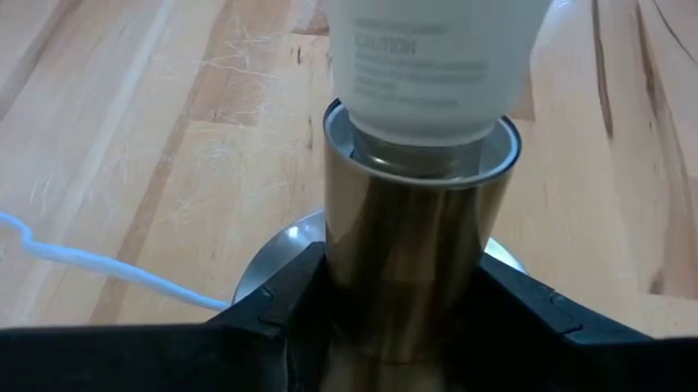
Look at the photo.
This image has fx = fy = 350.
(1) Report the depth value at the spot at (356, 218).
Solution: 6.9 cm.
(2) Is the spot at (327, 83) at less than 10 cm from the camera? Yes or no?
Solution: No.
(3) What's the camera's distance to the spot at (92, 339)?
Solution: 3.6 cm.
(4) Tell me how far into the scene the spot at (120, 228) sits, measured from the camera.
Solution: 19.4 cm.
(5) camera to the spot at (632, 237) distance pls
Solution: 19.2 cm.
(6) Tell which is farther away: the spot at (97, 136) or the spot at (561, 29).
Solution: The spot at (561, 29).
